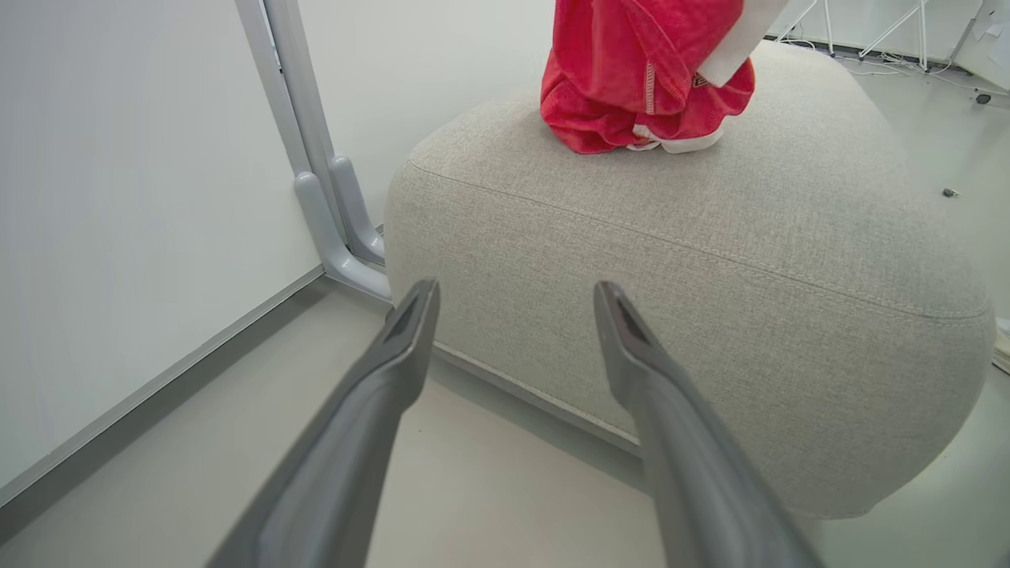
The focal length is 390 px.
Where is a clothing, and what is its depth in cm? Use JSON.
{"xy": [630, 80], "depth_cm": 29.2}
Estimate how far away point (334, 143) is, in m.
0.609
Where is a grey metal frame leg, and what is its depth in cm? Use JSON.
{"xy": [340, 220], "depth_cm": 65.6}
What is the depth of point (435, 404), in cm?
54.2
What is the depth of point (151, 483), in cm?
44.5
